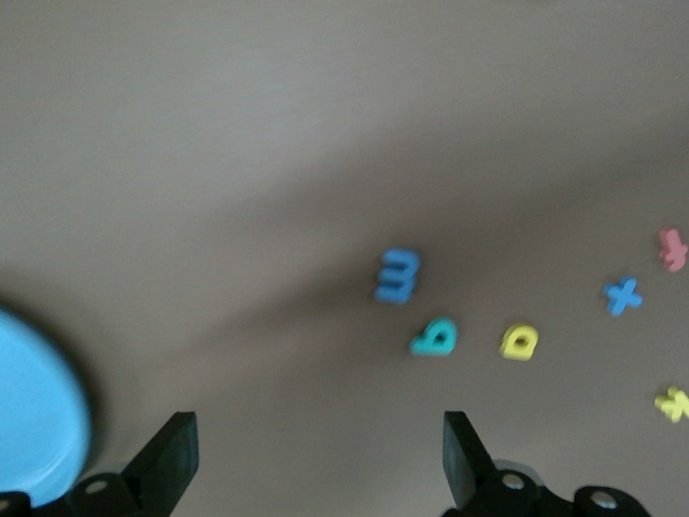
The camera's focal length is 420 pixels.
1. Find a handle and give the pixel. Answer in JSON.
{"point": null}
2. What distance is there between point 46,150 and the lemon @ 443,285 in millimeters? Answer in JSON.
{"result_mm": null}
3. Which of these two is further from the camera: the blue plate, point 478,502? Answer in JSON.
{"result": "blue plate"}
